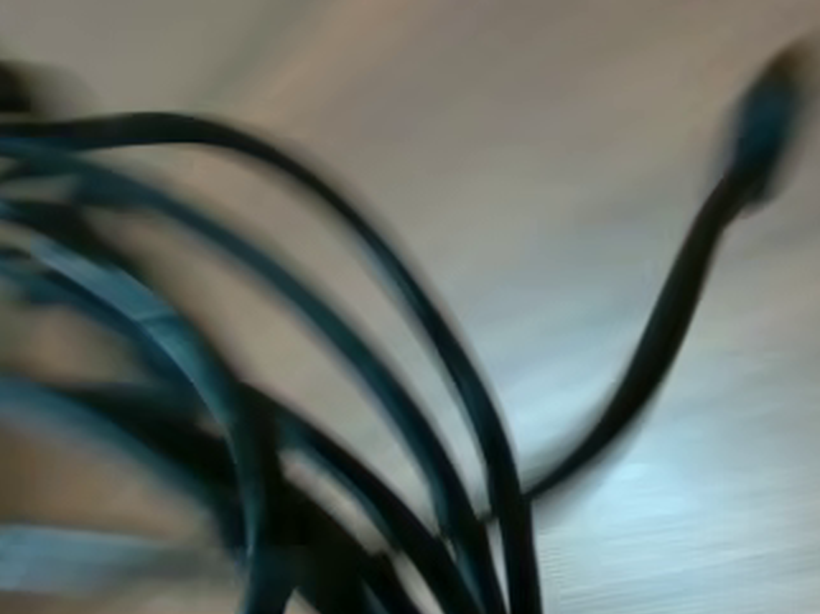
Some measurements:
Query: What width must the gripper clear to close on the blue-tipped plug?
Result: 2.3 cm
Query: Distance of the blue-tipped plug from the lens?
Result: 26.7 cm
